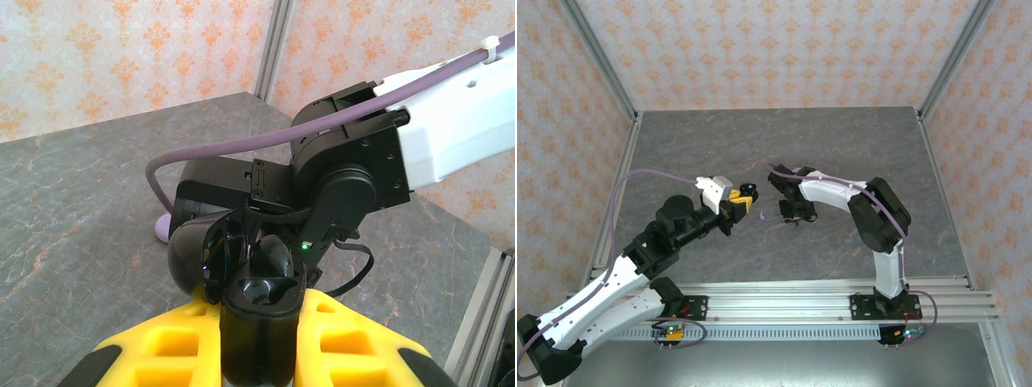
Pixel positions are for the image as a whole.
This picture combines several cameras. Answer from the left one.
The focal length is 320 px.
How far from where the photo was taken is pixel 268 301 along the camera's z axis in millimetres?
82

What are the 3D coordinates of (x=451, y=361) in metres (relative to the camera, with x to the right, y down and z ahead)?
(0.250, 0.211, 0.396)

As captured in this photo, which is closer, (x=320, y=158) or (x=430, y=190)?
(x=320, y=158)

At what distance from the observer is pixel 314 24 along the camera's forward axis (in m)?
0.780

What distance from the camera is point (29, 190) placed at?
46.6 centimetres

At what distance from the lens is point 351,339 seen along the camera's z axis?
69 millimetres

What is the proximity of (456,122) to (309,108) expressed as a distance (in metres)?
0.090

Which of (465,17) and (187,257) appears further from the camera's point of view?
(465,17)

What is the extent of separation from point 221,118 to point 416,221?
0.481 meters

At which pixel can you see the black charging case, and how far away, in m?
[259, 318], 0.071 m

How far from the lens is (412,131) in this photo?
6.61 inches

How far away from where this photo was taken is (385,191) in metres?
0.191

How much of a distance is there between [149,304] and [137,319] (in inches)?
0.88

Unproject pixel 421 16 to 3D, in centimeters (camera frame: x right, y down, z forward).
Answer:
(33.2, -35.2, 62.2)

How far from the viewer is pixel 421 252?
545 mm

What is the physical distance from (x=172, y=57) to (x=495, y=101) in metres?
0.657

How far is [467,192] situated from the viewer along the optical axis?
26.38 inches

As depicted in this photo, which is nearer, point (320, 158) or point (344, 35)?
point (320, 158)
